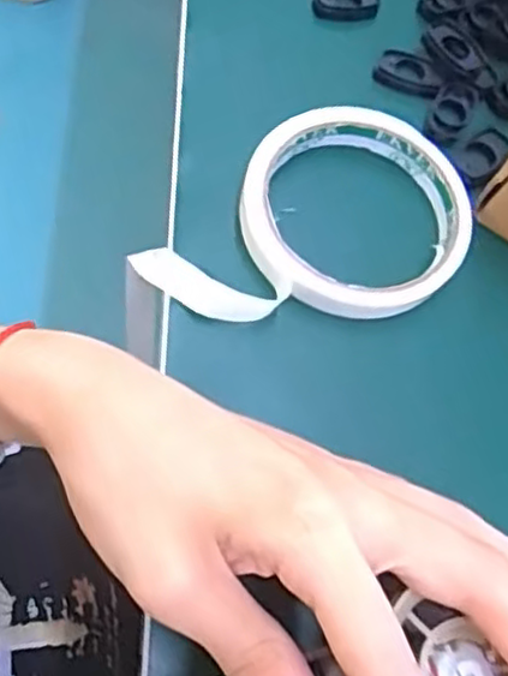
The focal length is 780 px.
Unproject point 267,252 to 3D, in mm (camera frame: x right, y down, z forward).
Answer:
(4, -35, 314)

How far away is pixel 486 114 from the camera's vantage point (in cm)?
36.6

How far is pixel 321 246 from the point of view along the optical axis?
0.35 metres

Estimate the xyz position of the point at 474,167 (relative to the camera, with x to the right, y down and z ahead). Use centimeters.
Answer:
(9.6, -7.7, 35.6)

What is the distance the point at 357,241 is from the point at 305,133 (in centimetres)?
5.3

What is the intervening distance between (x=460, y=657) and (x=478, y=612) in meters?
0.02

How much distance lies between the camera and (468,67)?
1.204ft

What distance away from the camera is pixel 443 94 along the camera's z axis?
1.198 feet

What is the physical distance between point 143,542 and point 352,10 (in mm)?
279

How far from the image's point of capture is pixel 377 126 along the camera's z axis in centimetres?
34.1

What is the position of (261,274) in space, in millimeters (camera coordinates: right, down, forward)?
(2, -26, 315)

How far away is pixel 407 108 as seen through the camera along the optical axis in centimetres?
36.3

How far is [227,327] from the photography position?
1.152ft

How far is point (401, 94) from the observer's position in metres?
0.37

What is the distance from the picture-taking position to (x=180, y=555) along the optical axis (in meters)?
0.22
